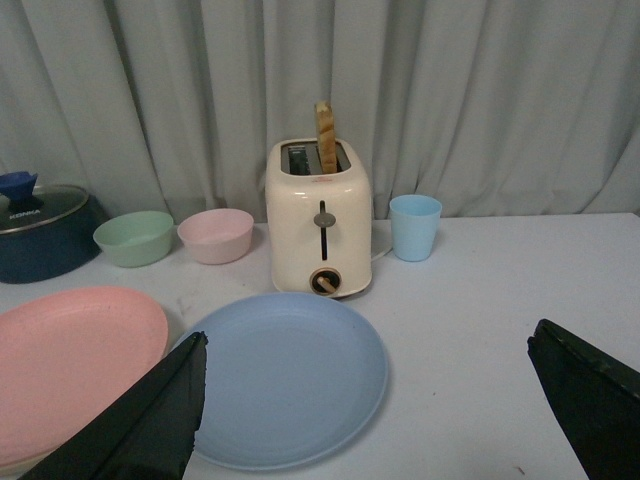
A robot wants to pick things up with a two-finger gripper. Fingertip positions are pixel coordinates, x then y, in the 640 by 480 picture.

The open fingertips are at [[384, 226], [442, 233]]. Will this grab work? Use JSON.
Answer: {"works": true}

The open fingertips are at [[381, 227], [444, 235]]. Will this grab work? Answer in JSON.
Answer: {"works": true}

